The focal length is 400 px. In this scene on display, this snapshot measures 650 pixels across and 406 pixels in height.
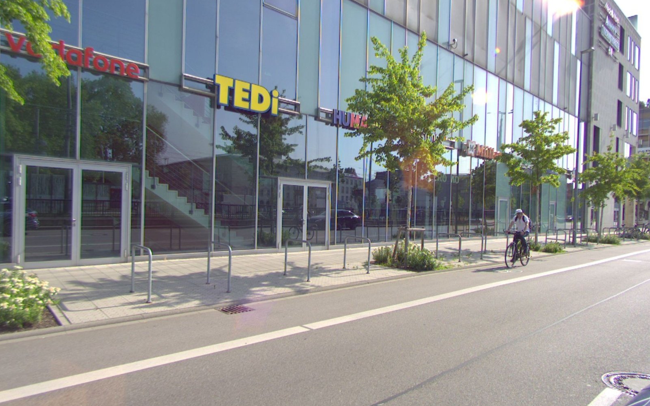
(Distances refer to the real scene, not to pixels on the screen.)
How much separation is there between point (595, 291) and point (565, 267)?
447 cm

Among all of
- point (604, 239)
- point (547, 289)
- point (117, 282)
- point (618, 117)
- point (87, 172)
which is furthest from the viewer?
point (618, 117)

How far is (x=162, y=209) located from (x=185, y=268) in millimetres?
4074

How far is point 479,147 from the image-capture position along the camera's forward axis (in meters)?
21.7

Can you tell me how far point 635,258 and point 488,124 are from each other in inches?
395

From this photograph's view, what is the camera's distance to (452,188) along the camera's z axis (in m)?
20.4

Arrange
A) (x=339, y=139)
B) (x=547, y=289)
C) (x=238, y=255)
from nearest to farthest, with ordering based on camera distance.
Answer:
(x=547, y=289)
(x=238, y=255)
(x=339, y=139)

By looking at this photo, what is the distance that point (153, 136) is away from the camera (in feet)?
43.0

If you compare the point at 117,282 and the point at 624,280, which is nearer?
the point at 117,282

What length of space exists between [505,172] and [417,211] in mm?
5593

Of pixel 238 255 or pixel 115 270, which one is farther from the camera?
pixel 238 255

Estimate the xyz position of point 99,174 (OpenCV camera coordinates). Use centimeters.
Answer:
(-543, -66, 951)

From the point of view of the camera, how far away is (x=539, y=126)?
713 inches

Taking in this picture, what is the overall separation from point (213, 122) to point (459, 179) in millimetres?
20244

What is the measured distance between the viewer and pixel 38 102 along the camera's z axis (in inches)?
345

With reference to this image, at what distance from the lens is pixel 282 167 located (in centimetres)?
1778

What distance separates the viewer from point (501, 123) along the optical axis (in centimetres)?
2417

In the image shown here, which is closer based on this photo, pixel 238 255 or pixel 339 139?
pixel 238 255

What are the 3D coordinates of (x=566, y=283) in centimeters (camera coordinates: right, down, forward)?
(541, 174, 929)

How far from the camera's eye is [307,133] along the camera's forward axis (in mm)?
13979

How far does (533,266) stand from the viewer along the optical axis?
1257 centimetres

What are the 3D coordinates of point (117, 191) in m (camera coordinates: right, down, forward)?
(-5.15, -0.29, 9.79)

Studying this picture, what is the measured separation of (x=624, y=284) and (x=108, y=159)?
40.4 ft
